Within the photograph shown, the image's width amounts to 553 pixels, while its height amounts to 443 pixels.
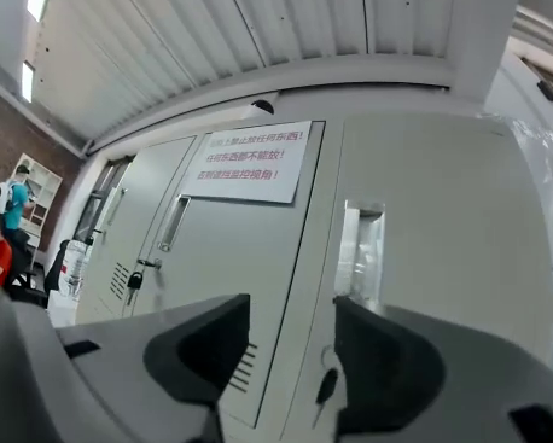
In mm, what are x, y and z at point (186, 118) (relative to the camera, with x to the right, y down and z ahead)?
(-834, -917, 1434)

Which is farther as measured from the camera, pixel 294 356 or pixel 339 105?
pixel 339 105

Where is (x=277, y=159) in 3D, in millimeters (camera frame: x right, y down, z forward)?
(0, -92, 263)

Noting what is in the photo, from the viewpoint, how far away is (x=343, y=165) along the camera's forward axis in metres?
0.220

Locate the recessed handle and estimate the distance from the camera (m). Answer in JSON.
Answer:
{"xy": [360, 252], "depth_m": 0.169}

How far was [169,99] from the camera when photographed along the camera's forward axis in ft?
5.081

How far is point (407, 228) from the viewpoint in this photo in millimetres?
165

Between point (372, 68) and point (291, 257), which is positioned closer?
point (291, 257)

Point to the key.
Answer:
(326, 385)

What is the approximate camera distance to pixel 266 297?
197mm

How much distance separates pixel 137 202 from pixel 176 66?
1647mm

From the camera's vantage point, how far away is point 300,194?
0.229 metres

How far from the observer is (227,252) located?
0.774 ft

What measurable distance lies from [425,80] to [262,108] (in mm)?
1088

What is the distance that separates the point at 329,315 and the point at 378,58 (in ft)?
4.448

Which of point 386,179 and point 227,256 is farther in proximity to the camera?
point 227,256

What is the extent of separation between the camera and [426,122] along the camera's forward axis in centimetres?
19.7

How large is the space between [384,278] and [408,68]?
4.036 feet

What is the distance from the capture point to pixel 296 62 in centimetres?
99.3
